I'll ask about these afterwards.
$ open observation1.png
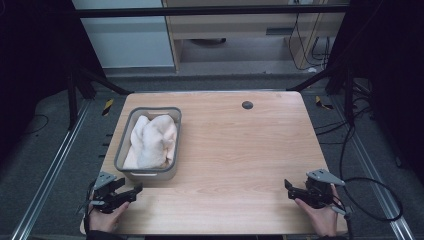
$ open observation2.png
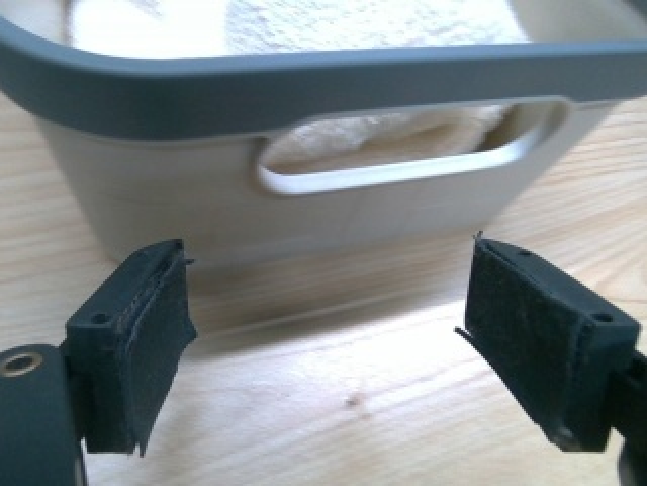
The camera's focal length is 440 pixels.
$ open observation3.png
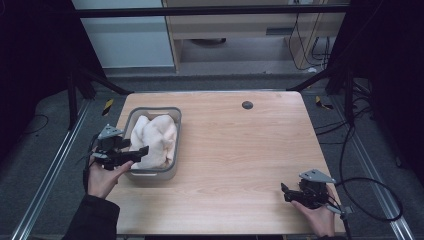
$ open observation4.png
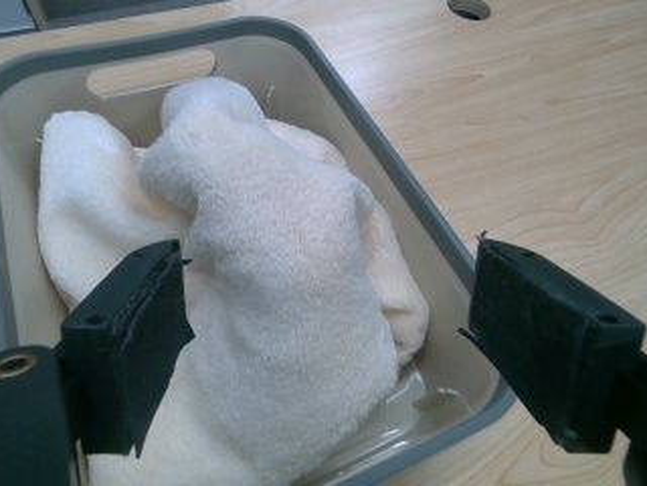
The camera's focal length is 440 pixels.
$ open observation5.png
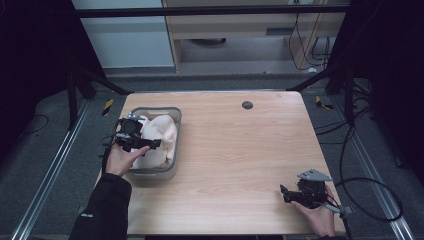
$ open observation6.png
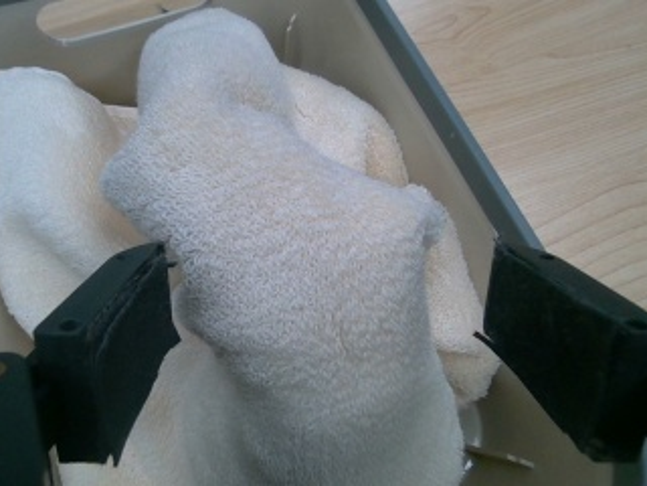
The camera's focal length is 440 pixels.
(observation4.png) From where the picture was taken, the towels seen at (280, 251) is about 15.8 cm away.
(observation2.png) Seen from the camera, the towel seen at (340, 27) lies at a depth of 11.5 cm.
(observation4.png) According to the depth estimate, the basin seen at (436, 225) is 21.4 cm from the camera.
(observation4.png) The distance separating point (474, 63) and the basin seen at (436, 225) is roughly 29.8 cm.
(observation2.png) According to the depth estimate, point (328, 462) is 13.0 cm from the camera.
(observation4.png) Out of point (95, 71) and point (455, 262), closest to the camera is point (455, 262).
